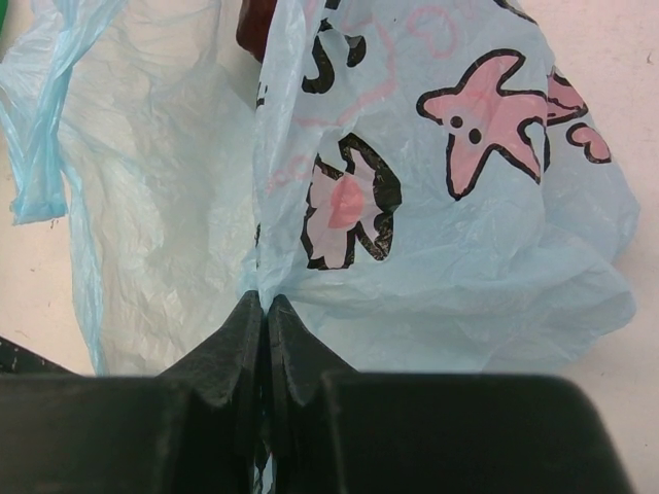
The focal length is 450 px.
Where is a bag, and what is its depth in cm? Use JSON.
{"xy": [422, 174], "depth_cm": 15.7}
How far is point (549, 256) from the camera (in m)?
0.177
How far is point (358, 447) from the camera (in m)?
0.029
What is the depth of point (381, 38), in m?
0.155
